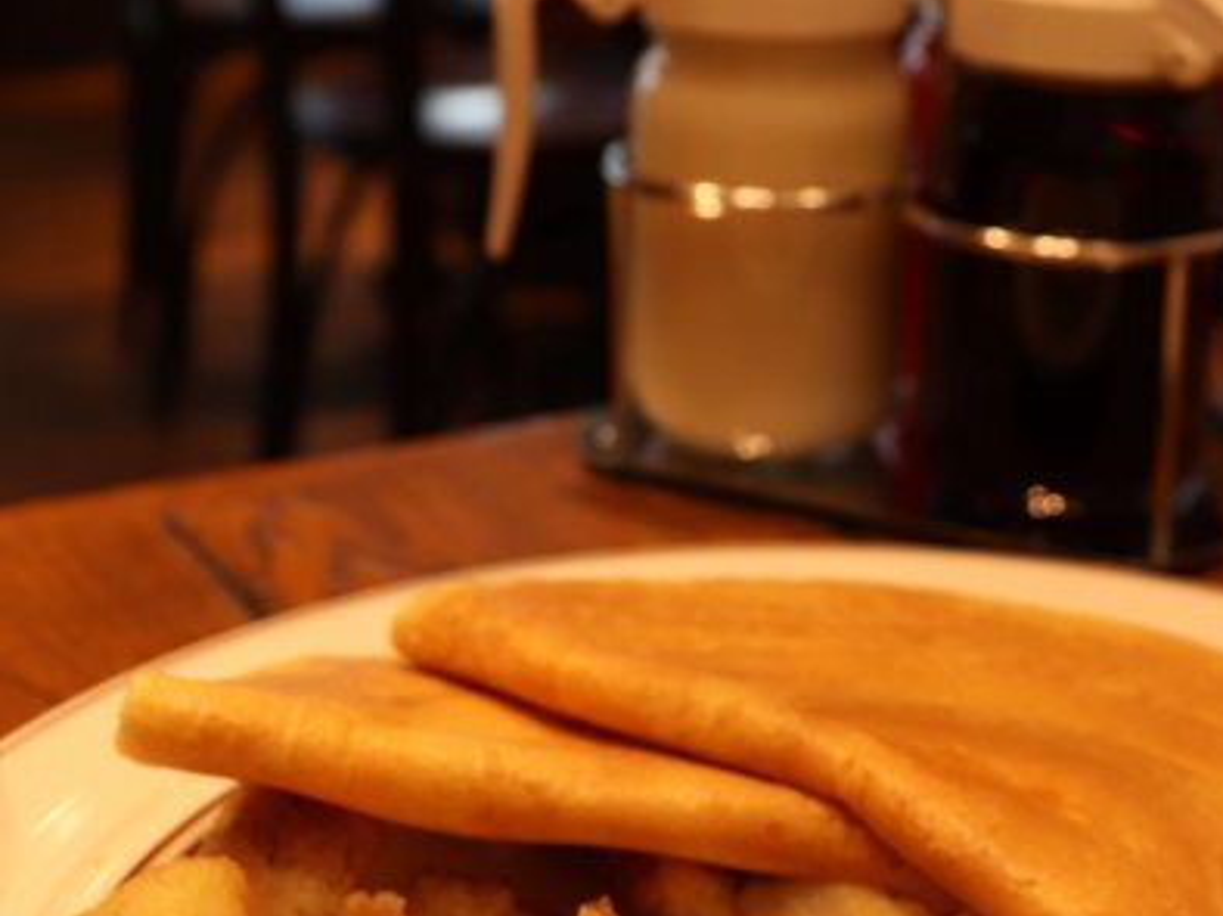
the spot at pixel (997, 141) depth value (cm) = 70.4
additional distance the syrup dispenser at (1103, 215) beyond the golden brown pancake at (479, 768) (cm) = 14.3
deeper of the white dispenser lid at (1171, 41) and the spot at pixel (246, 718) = white dispenser lid at (1171, 41)
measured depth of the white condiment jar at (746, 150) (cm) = 73.7
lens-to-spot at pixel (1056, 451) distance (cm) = 71.7
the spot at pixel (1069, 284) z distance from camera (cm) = 70.2
